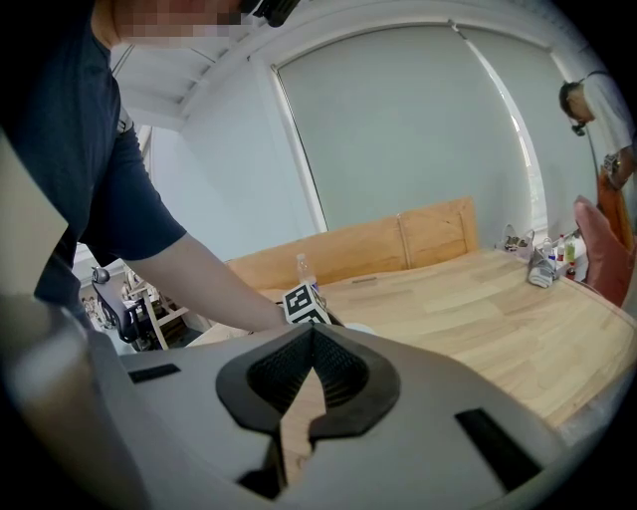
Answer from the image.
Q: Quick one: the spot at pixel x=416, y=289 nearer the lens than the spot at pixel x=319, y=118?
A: Yes
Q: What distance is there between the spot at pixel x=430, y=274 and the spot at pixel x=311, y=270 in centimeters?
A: 49.8
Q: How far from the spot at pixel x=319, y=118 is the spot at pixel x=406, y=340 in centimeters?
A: 126.8
